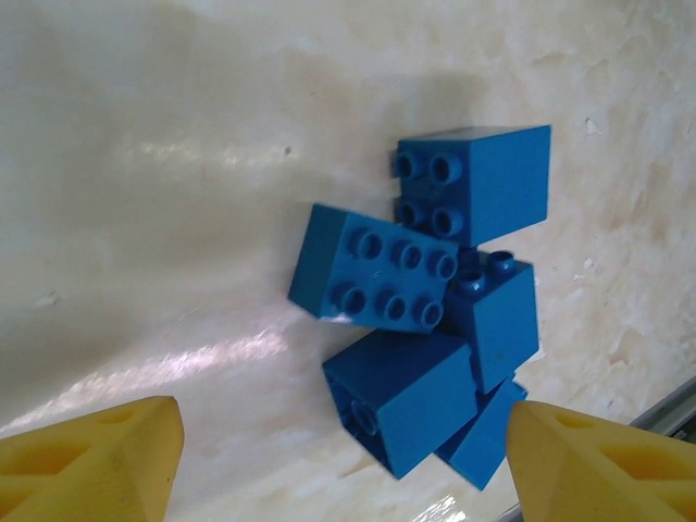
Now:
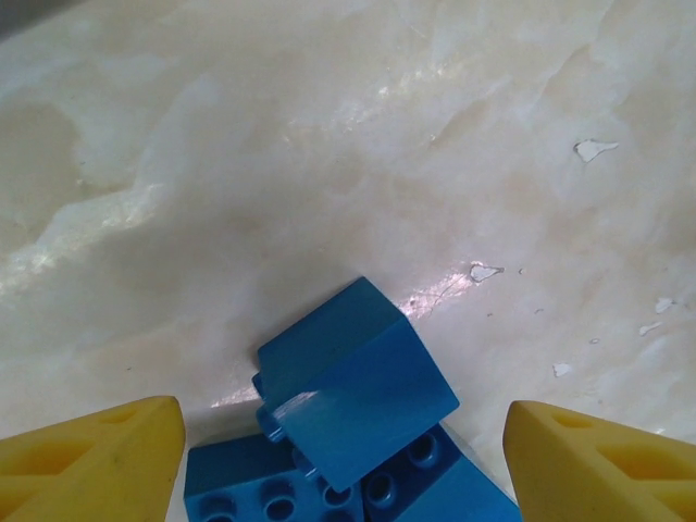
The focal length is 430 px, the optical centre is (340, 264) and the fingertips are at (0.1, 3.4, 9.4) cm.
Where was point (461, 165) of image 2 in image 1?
[541, 88]
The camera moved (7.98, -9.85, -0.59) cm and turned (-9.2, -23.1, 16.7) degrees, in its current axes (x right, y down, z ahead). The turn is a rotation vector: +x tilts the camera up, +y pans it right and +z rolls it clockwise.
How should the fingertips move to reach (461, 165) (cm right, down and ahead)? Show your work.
Same point in image 1: (541, 88)
Lens distortion: small
Corrected for the turn = (541, 88) rotated by (9.2, 23.1, -16.7) degrees = (750, -188)
Parallax in y = -188 − 165 = -353 px
Pixels from centre = -188 − 264 = -452 px
Depth = (focal length × move down − pixels from centre × move ahead) ÷ parallax = (430 × (-9.85) − (-452) × (-0.59)) ÷ (-353) = (-4235.5 − 266.68) ÷ (-353) = -4502.18 ÷ (-353) = 12.8 cm
Right of the camera = (x − centre x) × depth ÷ focal length = (461 − 340) × 12.8 ÷ 430 = 3.6 cm
Down from the camera = (y − centre y) × depth ÷ focal length = (165 − 264) × 12.8 ÷ 430 = -2.9 cm
Offset = (right, down, depth) − fingertips = (3.6, -2.9, 12.8) − (0.1, 3.4, 9.4) = (3.5, -6.3, 3.4) cm
Is that point where the fingertips would close? no
